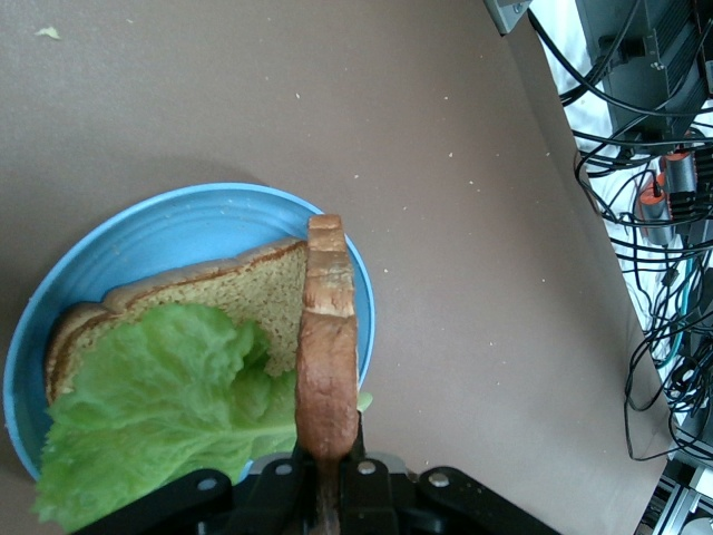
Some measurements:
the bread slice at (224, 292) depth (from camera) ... 23.1 cm
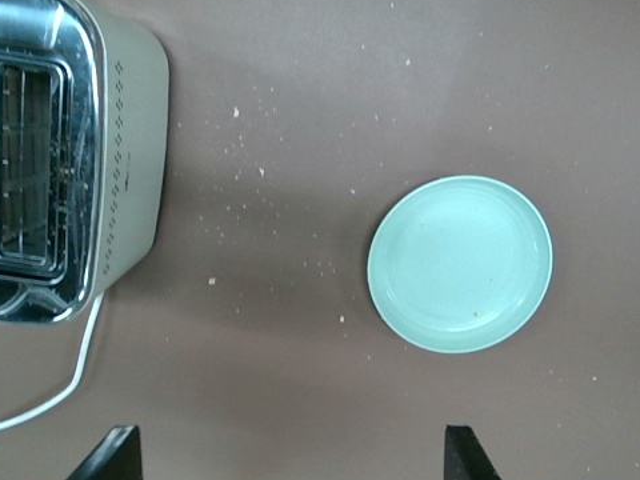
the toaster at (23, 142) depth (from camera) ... 38.1 cm
